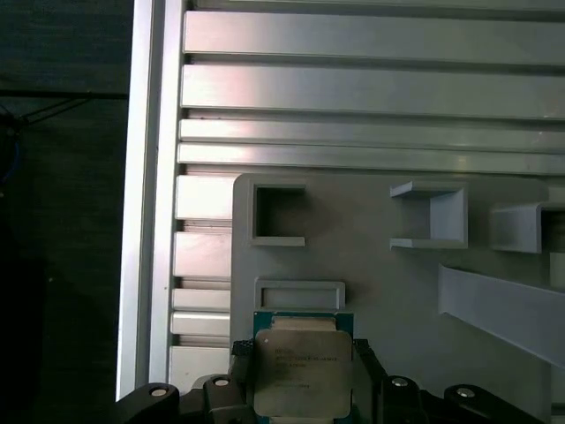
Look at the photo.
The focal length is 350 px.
Q: Could you estimate how far point (x=264, y=83) is from the camera? Use cm.
A: 24.9 cm
Q: The grey plastic fixture plate near (x=388, y=291) to the cpu near (x=302, y=374), how far? Use cm.
A: 11.1 cm
Q: Is the distance from the camera to the cpu near (x=302, y=374) greater than the distance to point (x=48, y=266)?
A: no
